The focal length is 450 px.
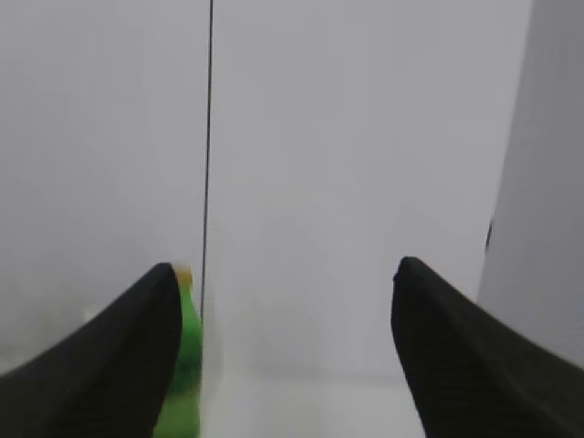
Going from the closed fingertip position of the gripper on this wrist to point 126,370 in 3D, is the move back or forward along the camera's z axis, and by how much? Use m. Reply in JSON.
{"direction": "back", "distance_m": 0.037}

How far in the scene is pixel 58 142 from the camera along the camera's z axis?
50.0 centimetres

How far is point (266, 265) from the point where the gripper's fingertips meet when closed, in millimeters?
446

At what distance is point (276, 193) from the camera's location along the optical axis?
527mm

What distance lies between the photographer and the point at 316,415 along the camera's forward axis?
0.514 meters

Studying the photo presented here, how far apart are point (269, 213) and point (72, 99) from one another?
0.814 feet

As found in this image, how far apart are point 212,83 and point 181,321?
1.307 feet

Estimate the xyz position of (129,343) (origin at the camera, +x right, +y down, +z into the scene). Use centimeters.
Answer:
(-3.1, 2.7, 8.5)

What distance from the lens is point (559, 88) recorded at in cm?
45.8

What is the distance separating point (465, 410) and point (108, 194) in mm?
507

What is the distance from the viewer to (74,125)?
49.4 centimetres

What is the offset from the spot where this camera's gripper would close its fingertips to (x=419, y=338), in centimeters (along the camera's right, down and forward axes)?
(3.0, 0.6, -1.8)

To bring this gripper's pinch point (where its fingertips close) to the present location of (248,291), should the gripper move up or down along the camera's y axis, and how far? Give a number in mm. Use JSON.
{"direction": "down", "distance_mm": 89}

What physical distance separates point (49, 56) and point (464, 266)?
53.4 cm

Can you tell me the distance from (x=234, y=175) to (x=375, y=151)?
6.45 inches

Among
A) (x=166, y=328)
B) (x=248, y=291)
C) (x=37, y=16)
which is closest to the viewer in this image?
(x=166, y=328)

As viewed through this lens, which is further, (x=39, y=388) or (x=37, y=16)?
(x=37, y=16)

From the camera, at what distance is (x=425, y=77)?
1.582ft

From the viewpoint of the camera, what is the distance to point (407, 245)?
554mm

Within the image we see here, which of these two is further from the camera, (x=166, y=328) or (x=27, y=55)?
(x=27, y=55)

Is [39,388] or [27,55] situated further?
[27,55]

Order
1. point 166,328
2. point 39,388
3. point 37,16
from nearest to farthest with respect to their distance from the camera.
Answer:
1. point 39,388
2. point 166,328
3. point 37,16

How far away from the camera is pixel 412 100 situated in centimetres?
49.1

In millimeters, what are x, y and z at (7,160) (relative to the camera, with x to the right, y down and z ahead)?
(-320, -47, 506)

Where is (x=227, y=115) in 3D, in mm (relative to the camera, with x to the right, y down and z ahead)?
(-73, -96, 493)

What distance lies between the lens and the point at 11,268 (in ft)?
1.810
